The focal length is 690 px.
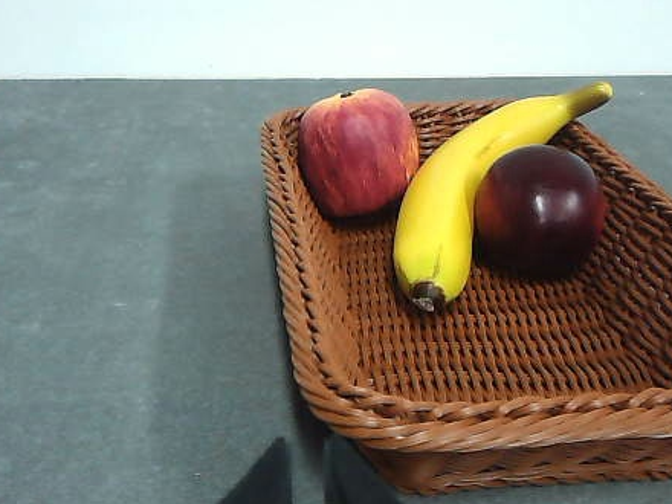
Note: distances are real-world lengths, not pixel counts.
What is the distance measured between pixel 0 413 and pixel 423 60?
0.572 meters

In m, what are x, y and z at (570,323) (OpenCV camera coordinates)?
(0.115, 0.035, 0.345)

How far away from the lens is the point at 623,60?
76.3 centimetres

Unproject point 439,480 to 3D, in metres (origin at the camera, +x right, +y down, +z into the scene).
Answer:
(0.037, 0.083, 0.248)

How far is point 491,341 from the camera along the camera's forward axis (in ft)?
1.082

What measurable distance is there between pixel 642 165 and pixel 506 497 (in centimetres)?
37.4

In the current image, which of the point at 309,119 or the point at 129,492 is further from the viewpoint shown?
the point at 309,119

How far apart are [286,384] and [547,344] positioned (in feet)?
0.408

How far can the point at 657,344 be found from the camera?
31.6cm

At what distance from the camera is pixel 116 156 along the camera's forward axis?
0.529 m

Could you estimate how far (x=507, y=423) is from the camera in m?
0.211

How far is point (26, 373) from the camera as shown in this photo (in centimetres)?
30.8

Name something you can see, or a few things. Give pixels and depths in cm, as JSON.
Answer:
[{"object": "wicker basket", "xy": [529, 413], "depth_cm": 21.4}]

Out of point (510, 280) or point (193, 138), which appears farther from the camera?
point (193, 138)

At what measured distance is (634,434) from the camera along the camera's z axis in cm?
21.4

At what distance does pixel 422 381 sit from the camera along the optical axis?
11.95 inches

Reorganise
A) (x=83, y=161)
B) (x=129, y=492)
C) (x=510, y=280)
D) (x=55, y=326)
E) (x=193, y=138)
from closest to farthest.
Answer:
(x=129, y=492), (x=55, y=326), (x=510, y=280), (x=83, y=161), (x=193, y=138)

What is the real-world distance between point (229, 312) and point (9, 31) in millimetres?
465
